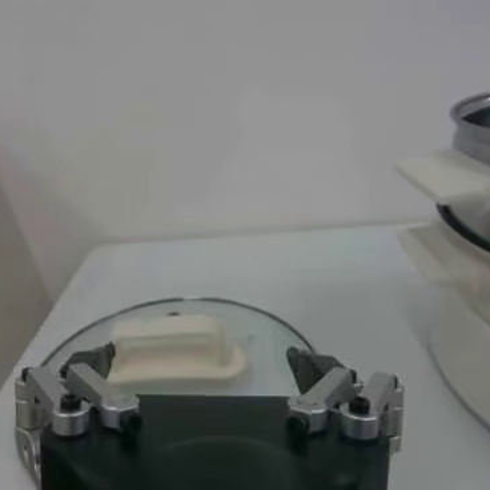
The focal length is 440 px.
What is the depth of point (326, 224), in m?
0.667
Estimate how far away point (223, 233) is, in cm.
69.5
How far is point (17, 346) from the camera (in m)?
0.856
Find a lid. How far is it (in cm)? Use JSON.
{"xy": [200, 346], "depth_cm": 38.7}
